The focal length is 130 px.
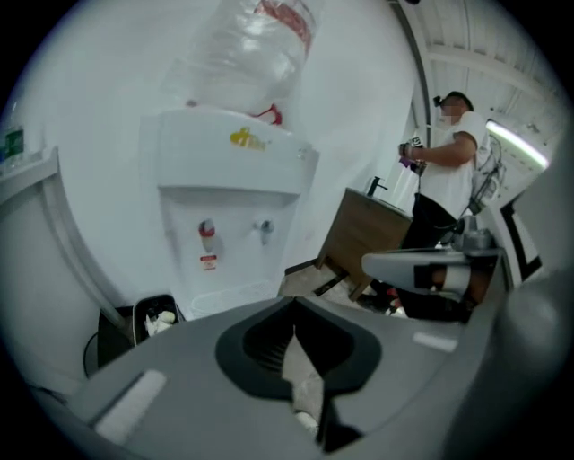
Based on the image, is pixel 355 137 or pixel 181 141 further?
pixel 355 137

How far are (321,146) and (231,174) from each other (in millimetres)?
558

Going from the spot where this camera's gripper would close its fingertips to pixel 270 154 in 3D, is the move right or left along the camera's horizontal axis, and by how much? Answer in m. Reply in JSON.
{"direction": "left", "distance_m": 0.036}

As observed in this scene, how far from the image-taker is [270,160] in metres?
0.197

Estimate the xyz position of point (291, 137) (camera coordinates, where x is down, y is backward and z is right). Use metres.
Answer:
(-0.149, -0.195, 0.004)

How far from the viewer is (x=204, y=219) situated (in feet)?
0.715

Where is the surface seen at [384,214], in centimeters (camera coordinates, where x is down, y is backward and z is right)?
(-9.2, -70.5, 56.9)

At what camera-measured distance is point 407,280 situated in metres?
0.085

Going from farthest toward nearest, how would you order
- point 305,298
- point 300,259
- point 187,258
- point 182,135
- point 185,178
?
point 300,259 > point 187,258 > point 185,178 > point 182,135 > point 305,298

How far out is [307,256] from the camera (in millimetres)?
1055

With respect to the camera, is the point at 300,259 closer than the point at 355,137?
No

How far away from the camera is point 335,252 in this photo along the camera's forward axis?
3.323 feet

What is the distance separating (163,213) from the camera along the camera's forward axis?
155 mm

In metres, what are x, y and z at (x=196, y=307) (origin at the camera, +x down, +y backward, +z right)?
(0.187, -0.261, -0.219)

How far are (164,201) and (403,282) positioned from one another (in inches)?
11.44

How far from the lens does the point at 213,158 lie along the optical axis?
15.3 centimetres

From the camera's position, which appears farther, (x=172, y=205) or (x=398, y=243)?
(x=398, y=243)

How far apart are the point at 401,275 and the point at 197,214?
282 millimetres

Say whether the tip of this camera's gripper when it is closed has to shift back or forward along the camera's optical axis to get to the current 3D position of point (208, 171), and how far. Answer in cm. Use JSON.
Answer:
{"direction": "forward", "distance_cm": 4.7}

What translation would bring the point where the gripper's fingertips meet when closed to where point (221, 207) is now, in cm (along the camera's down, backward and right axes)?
(-9.4, -11.5, -12.8)

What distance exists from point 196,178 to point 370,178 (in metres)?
1.241

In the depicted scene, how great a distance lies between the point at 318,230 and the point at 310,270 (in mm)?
402

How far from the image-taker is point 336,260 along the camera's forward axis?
101.2 centimetres

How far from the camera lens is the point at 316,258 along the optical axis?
1169 mm

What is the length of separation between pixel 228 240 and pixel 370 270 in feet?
0.839

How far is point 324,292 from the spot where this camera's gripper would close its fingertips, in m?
0.991

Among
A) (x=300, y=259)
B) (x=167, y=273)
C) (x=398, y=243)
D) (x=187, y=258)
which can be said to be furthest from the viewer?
(x=300, y=259)
